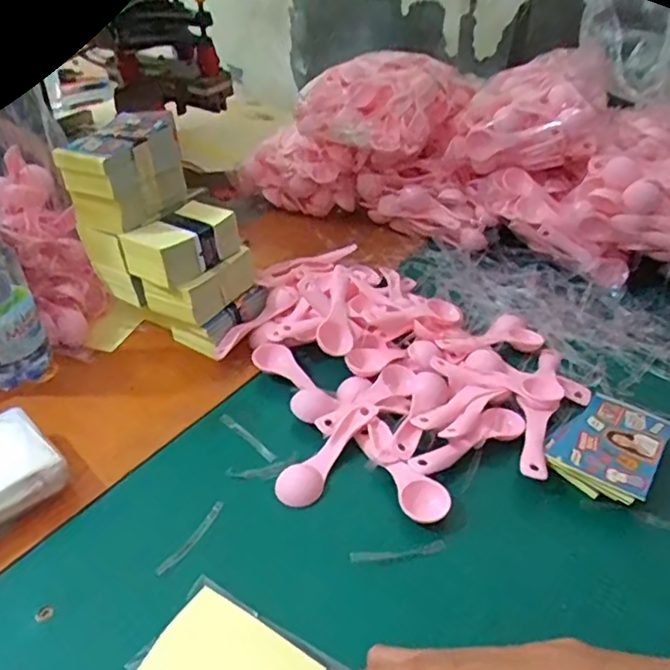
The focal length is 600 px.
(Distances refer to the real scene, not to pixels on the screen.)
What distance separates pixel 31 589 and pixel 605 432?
42.6 centimetres

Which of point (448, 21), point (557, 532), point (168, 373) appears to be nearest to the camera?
point (557, 532)

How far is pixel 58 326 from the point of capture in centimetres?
58.9

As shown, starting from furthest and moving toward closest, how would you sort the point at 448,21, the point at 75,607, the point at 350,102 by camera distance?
1. the point at 448,21
2. the point at 350,102
3. the point at 75,607

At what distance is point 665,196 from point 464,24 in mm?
952

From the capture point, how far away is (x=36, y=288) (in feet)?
1.942

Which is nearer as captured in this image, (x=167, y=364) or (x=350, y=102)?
(x=167, y=364)

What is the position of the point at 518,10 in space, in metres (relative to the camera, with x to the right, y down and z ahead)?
(0.374, -0.664, 1.220)

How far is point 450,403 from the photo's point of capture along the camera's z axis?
507 millimetres

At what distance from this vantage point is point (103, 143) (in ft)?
1.760

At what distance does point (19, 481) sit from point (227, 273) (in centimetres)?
25.8

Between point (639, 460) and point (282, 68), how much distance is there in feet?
5.174

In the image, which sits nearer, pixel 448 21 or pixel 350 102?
pixel 350 102

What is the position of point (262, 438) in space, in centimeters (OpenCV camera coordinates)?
(-6.1, 8.7, 50.0)

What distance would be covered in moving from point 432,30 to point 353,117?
83.3cm

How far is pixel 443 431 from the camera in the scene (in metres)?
0.471

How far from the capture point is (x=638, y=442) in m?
0.450

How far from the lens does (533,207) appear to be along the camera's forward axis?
2.257 ft

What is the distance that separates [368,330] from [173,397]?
7.64 inches

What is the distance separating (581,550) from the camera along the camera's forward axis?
16.88 inches

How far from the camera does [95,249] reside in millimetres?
581

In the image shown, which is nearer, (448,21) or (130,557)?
(130,557)

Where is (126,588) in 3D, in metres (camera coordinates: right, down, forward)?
(-0.140, 0.170, 0.400)
